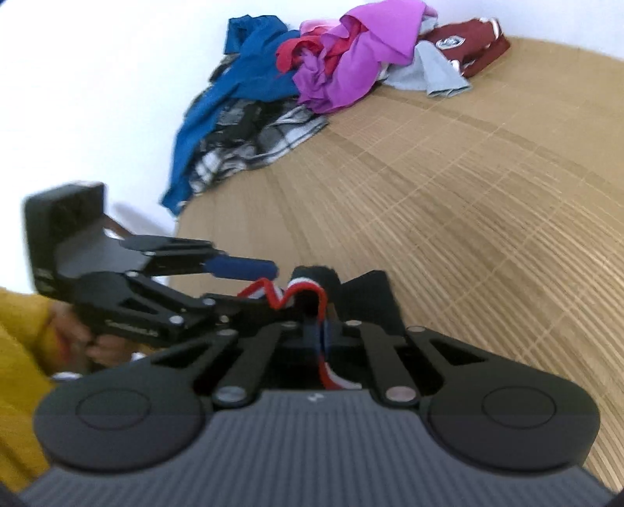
Out of the point at x=300, y=218 and the point at x=249, y=135, the one further from the camera is the point at x=249, y=135.
The point at x=562, y=208 lies at roughly 0.193 m from the camera.
The depth at the point at x=385, y=273 is 0.263 m.
